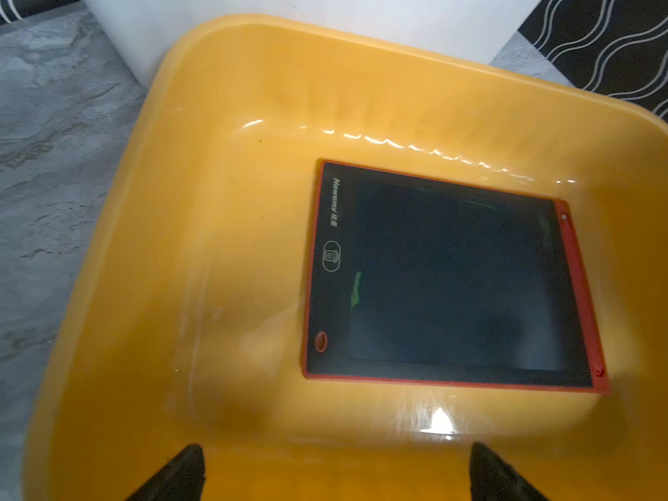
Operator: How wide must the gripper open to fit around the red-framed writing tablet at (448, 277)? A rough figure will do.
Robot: around 13 centimetres
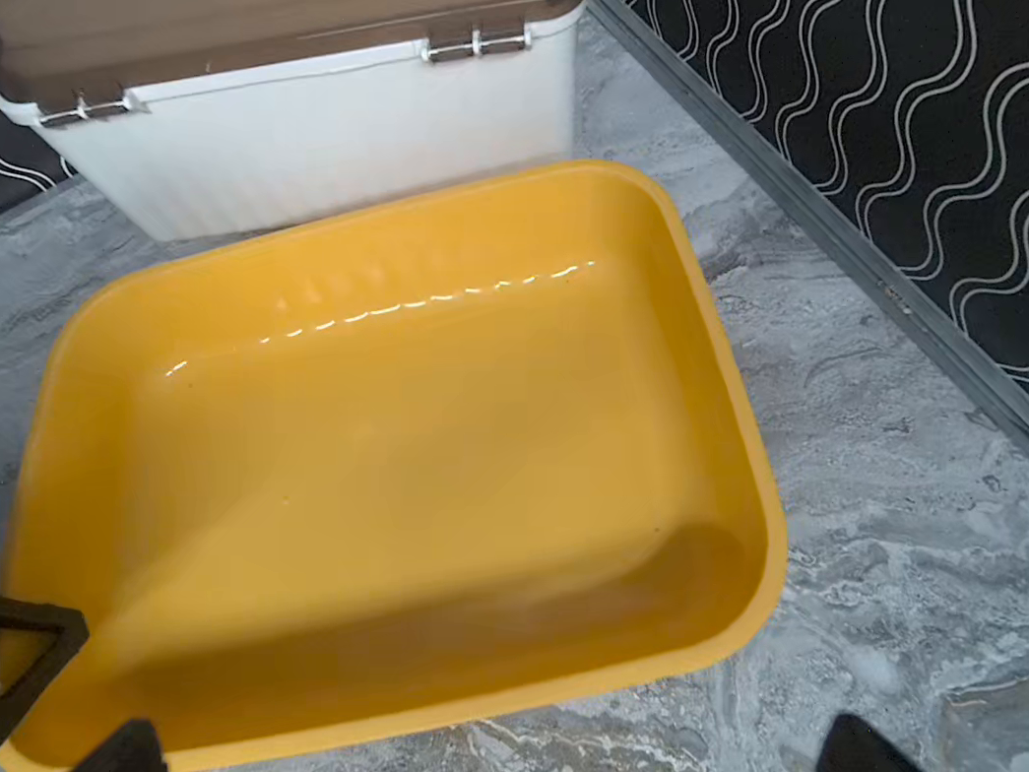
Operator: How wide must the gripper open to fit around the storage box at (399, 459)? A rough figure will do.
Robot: around 26 centimetres
